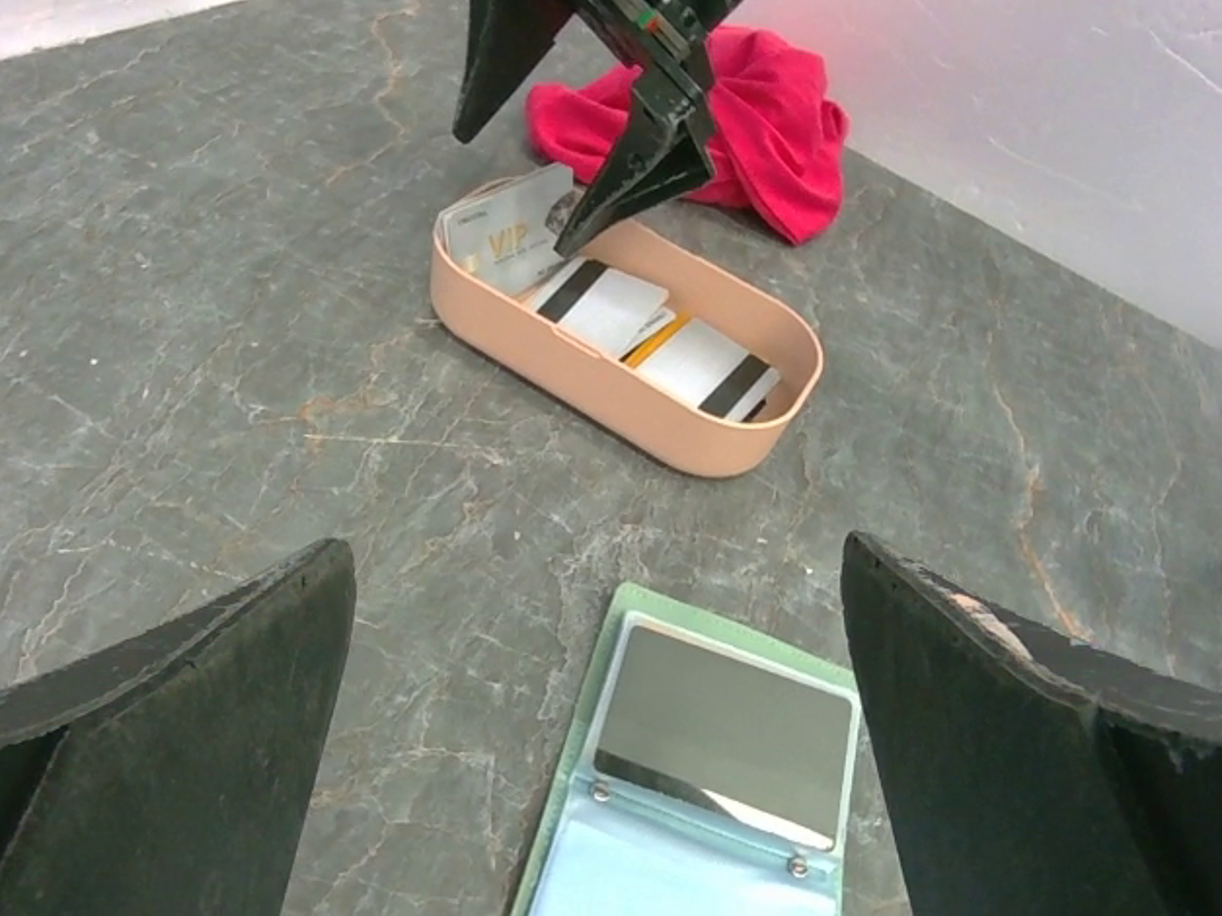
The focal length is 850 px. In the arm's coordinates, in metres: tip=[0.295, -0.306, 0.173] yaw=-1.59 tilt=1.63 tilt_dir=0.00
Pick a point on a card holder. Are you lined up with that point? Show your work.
Card holder: at (698, 443)
Spot straight below the gripper: (491, 853)
Gap right in the picture ≈ 0.072 m
Gap up in the picture ≈ 0.161 m
Picture right, in the arm's axes = (cos(yaw), sin(yaw)) = (cos(-1.59), sin(-1.59)) = (-0.019, -1.000)
Picture up, in the arm's axes = (-sin(yaw), cos(yaw)) = (1.000, -0.019)
Move = gap right × picture right + gap up × picture up = 0.072 × (-0.019, -1.000) + 0.161 × (1.000, -0.019) = (0.160, -0.075) m
Goal = tip + move = (0.295, -0.306) + (0.160, -0.075) = (0.455, -0.381) m
Length of the move = √(0.160² + (-0.075)²) = 0.177 m
Lined up (within 0.02 m)? 0.177 ≥ 0.02, so no
